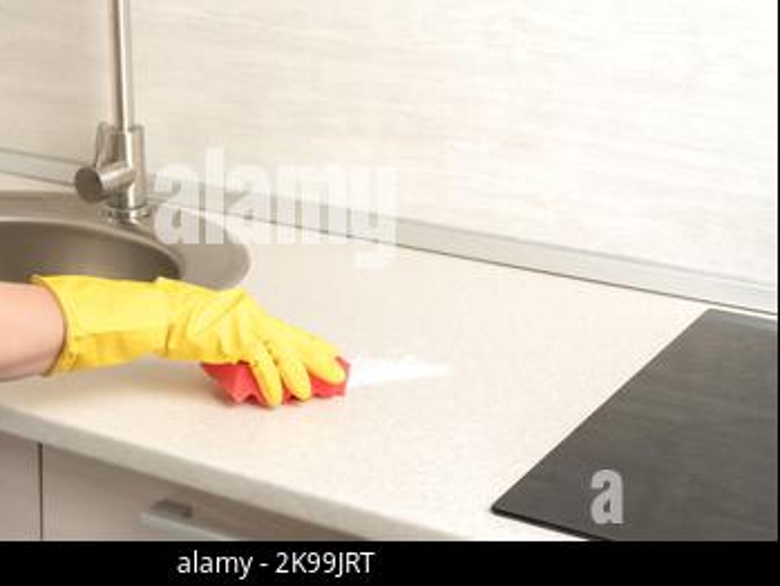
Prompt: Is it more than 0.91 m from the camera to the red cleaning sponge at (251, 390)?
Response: Yes.

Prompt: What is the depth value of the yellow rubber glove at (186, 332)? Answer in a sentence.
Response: Along the camera's viewing axis, the yellow rubber glove at (186, 332) is 1.84 m out.

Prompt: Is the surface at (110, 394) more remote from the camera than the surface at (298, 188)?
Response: No.

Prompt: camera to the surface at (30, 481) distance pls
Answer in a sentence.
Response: The surface at (30, 481) sits 1.95 m from the camera.

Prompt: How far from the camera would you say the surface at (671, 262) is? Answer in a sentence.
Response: The depth at the surface at (671, 262) is 2.14 m.

